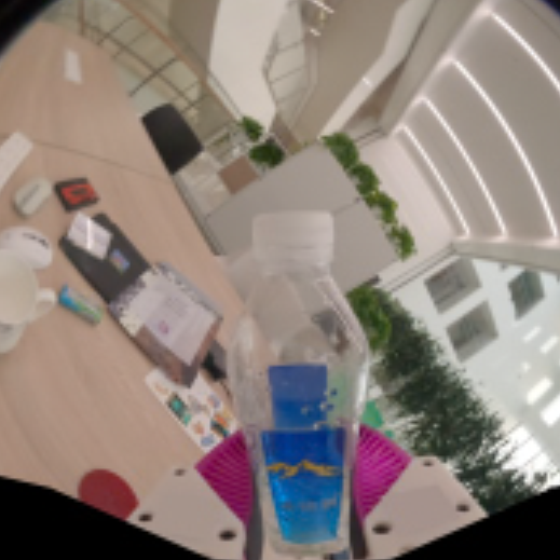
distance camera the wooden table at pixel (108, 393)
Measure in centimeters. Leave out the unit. 32.7
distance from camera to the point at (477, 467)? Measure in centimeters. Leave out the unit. 167.7
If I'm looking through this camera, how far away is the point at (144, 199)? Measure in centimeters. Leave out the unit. 76.2
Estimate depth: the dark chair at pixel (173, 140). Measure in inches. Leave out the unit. 53.6
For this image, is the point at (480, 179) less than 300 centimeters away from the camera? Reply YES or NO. NO.
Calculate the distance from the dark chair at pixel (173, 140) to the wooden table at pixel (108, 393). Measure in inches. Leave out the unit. 56.8
